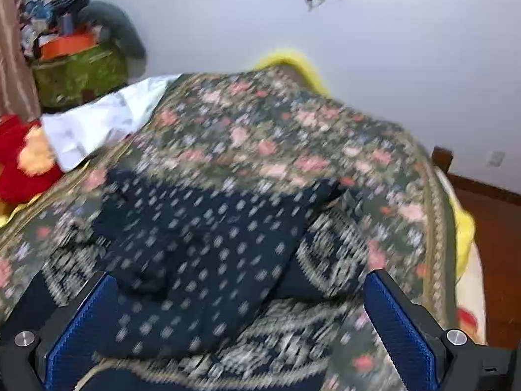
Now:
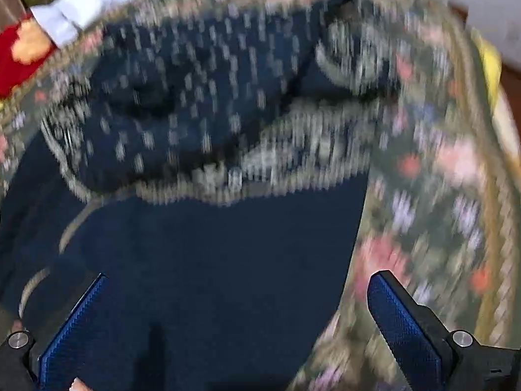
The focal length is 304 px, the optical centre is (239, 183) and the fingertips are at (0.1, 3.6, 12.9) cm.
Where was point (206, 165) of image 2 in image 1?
[193, 356]
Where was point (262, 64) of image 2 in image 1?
[248, 262]
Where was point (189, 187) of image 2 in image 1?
[177, 375]
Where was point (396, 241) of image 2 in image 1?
out of view
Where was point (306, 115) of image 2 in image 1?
[281, 320]
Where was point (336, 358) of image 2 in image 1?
out of view
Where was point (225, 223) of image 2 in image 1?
out of view
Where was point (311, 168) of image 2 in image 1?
[278, 369]
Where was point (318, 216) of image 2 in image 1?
out of view
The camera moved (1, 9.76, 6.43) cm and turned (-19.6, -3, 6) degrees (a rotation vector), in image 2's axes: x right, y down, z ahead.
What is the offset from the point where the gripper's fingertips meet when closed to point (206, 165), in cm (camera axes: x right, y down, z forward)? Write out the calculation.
In image 1: (193, 356)
Lens distortion: too large to triangulate
Depth ≈ 26.8 cm
Right of the camera = (x − centre x) × depth / focal length = (206 − 239) × 26.8 / 304 = -2.9 cm
Down from the camera = (y − centre y) × depth / focal length = (165 − 183) × 26.8 / 304 = -1.6 cm
From the fingertips = (right, down, depth) − fingertips = (-2.9, -1.6, 26.8) − (0.1, 3.6, 12.9) = (-3.0, -5.2, 13.9) cm
Would closing now pinch that exact spot? no
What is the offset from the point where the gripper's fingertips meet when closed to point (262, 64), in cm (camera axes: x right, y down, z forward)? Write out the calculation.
In image 1: (248, 262)
Lens distortion: too large to triangulate
Depth ≈ 30.7 cm
Right of the camera ≈ 2.6 cm
Down from the camera ≈ -12.7 cm
From the fingertips = (right, down, depth) − fingertips = (2.6, -12.7, 30.7) − (0.1, 3.6, 12.9) = (2.5, -16.3, 17.8) cm
Would closing now pinch that exact spot? no
